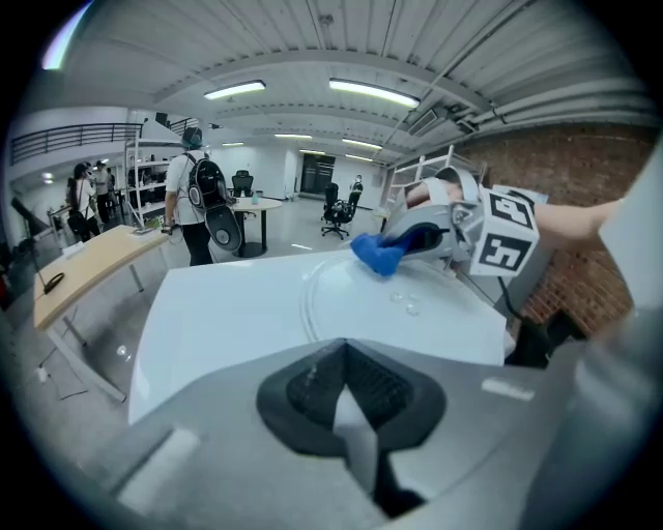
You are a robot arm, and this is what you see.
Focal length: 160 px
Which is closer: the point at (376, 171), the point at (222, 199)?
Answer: I'd say the point at (222, 199).
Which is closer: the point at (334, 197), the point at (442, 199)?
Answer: I'd say the point at (442, 199).
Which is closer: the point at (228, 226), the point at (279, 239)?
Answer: I'd say the point at (228, 226).
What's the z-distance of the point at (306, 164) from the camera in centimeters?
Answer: Roughly 464 centimeters from the viewpoint.
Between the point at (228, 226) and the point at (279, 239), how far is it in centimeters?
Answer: About 145 centimeters, straight-line.
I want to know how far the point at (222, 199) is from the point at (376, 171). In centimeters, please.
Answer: Around 467 centimeters, point to point.
